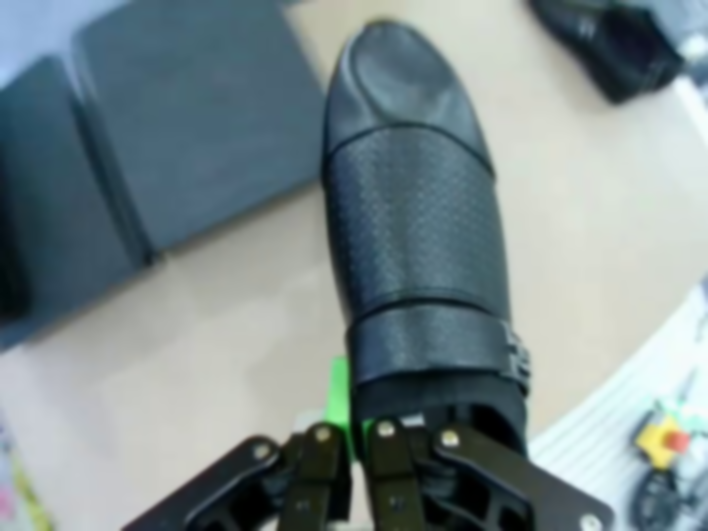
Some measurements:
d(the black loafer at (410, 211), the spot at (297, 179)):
0.212 metres.
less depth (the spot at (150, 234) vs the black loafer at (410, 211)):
The black loafer at (410, 211).
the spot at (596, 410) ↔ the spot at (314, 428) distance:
0.625 metres.
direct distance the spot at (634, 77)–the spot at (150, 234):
0.616 metres.
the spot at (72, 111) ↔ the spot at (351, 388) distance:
0.349 metres.
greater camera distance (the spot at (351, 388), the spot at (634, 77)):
The spot at (634, 77).
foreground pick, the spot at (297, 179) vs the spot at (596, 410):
The spot at (297, 179).
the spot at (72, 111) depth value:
0.281 metres.
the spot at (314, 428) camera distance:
0.119 metres.
